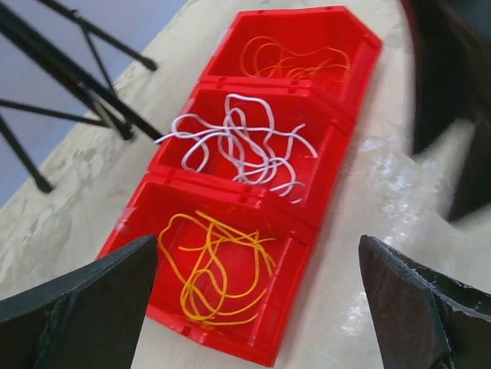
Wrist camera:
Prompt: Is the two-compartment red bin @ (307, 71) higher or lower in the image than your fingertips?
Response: higher

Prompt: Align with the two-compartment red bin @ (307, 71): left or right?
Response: right

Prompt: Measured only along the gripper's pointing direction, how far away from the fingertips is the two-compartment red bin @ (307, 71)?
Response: 0.332 m

